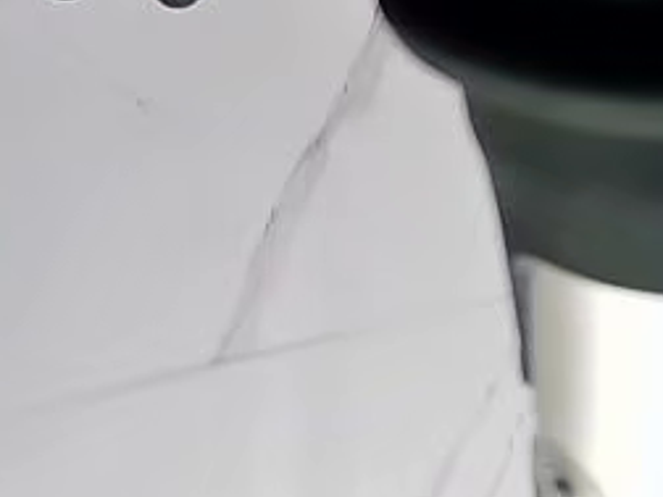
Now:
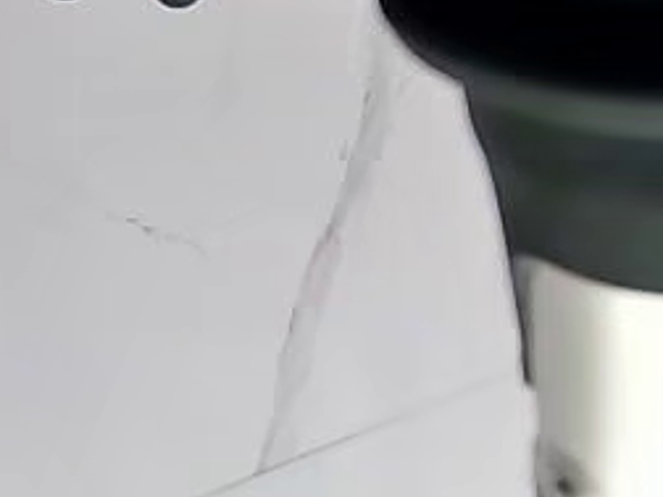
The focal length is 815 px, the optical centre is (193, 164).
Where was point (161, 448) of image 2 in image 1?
[124, 322]
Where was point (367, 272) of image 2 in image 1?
[349, 184]
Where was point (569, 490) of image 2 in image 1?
on the gripper
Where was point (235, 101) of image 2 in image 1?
out of view
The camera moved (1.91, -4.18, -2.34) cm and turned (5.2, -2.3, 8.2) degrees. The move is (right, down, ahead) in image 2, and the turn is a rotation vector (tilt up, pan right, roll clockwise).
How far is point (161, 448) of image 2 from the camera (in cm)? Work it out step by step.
Same point in image 1: (124, 322)
Lens distortion: small
Without the rotation = (124, 322) rotated by (-5.2, 2.3, -8.2) degrees = (185, 406)
Shift in y = 406 - 448 = -42 px
Pixels from centre = 406 - 164 = 242 px
Depth = (focal length · move down - pixels from centre · move ahead) / shift = (815 · (-4.18) - 242 · (-2.34)) / (-42) = (-3406.7 - (-566.28)) / (-42) = -2840.42 / (-42) = 67.6 cm
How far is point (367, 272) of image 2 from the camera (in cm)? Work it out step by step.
Same point in image 1: (349, 184)
Lens distortion: small
Without the rotation = (349, 184) rotated by (-5.2, 2.3, -8.2) degrees = (391, 233)
Shift in y = 233 - 272 = -39 px
Pixels from centre = 233 - 164 = 69 px
Depth = (focal length · move down - pixels from centre · move ahead) / shift = (815 · (-4.18) - 69 · (-2.34)) / (-39) = (-3406.7 - (-161.46)) / (-39) = -3245.24 / (-39) = 83.2 cm
